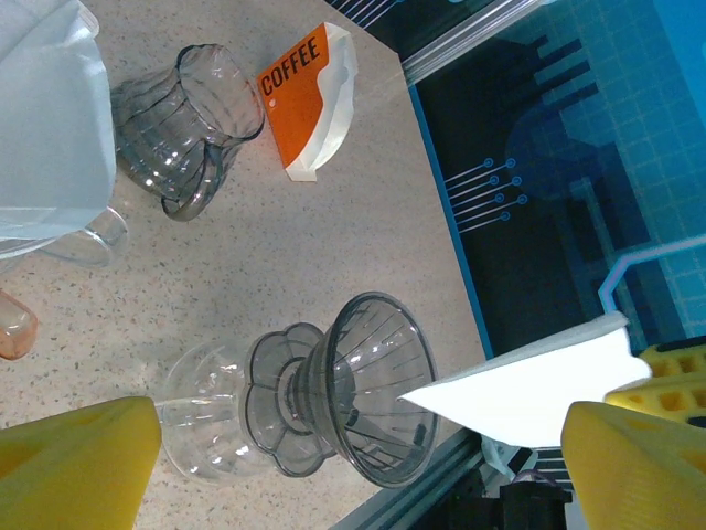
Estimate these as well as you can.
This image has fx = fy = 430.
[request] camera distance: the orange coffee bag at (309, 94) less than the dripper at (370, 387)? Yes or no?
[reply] no
